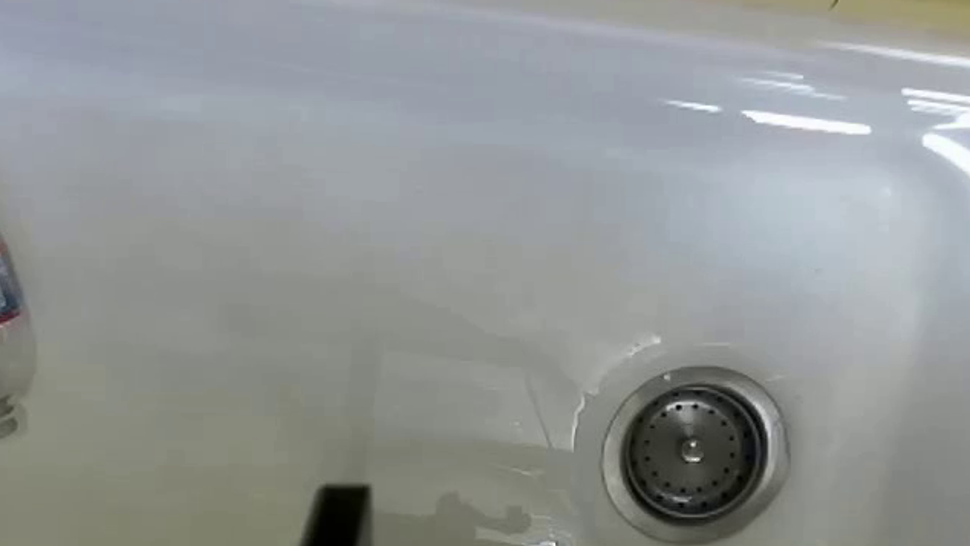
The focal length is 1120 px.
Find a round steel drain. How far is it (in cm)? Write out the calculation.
Location: (696, 451)
Opposite edges: (605, 455), (785, 455)
Size in pixels = 785 − 605 = 180 px
Real size ≈ 10.9 cm
Distance from the camera = focal length × real size / size in pixels = 1120 × 10.9 / 180 = 67.8 cm
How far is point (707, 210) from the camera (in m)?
0.626
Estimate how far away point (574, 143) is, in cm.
61.3
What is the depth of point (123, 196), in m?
0.615
